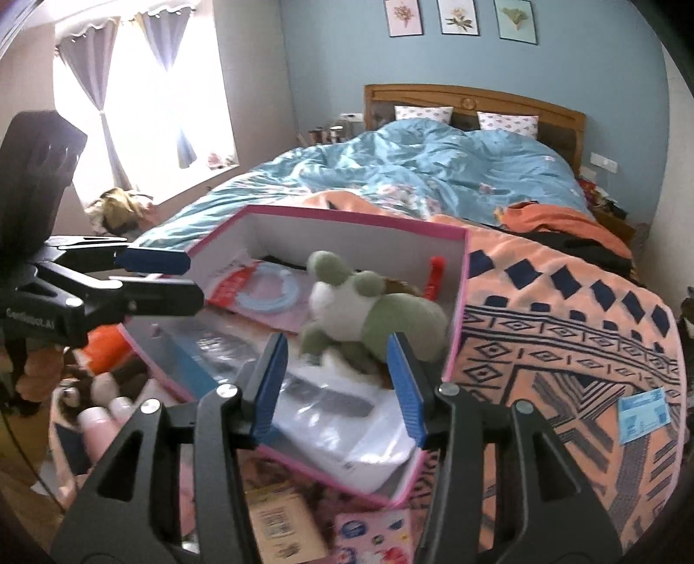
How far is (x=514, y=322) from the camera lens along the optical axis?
0.871 ft

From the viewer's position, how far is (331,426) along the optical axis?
15.2cm

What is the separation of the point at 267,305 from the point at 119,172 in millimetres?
2336

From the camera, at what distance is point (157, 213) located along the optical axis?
5.762ft

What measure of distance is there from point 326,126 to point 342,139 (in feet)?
1.059

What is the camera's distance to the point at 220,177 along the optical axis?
220.2cm

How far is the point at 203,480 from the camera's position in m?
0.043

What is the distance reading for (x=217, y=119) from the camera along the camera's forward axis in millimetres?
2051

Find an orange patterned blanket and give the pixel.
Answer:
(564,339)

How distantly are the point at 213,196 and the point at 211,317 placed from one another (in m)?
0.973

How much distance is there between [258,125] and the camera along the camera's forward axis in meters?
2.281

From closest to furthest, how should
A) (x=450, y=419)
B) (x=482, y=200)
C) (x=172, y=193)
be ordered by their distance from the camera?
(x=450, y=419) → (x=482, y=200) → (x=172, y=193)

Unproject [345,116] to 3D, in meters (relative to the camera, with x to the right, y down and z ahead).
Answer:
(0.084, -1.463, 2.215)

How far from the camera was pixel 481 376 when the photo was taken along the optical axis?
0.226m

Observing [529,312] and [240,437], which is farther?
[529,312]

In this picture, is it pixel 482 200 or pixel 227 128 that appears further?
pixel 227 128

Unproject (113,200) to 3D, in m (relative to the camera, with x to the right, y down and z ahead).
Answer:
(-1.699, -0.546, 1.447)

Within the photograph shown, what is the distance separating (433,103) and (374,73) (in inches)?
24.51
